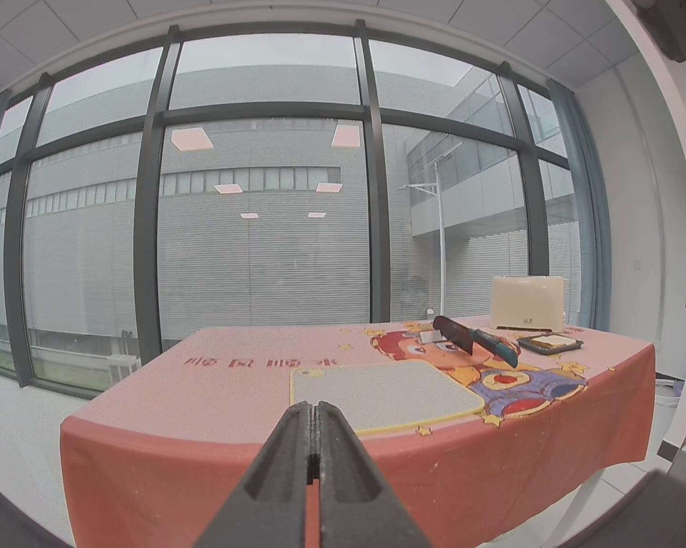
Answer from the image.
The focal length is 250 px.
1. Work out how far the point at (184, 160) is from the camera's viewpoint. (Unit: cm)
About 133.9 cm
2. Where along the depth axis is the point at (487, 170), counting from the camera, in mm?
About 1780 mm
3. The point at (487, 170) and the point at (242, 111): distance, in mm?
About 1818 mm
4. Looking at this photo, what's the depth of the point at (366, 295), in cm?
About 160.3 cm
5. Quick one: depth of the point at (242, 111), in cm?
About 134.7 cm
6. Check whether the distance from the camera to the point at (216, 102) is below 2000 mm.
Yes
